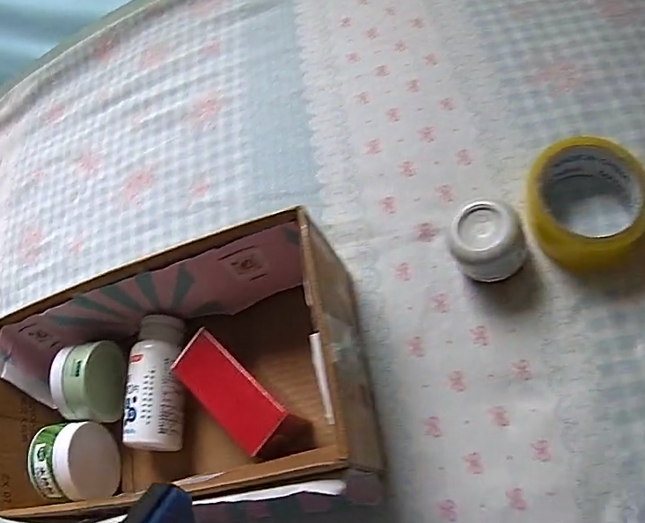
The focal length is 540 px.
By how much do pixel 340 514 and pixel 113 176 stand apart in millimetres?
437

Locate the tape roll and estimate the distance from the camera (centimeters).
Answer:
[590, 216], 38.1 centimeters

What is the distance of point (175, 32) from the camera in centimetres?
65.3

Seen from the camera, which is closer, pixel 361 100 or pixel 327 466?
pixel 327 466

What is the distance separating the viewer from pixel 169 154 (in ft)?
1.829

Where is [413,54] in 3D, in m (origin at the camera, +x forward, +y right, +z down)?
(0.502, 0.083, -0.206)

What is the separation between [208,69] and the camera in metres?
0.597

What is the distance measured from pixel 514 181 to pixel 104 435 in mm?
402

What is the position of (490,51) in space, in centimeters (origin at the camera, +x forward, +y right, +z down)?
(47.5, 15.3, -20.6)

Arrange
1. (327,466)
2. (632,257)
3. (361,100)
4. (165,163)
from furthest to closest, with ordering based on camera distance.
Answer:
(165,163), (361,100), (632,257), (327,466)

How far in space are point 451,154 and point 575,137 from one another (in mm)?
107

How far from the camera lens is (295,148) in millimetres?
500

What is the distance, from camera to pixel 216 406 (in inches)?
14.93

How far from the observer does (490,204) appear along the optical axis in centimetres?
36.4

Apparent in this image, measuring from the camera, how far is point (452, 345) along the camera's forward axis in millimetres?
381

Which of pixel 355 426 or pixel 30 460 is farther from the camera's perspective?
pixel 30 460

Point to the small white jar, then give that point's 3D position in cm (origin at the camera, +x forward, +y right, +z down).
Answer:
[487, 239], at (35.7, 11.2, -1.6)

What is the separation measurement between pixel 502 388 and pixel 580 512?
104 millimetres

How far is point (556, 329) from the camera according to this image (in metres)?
0.357
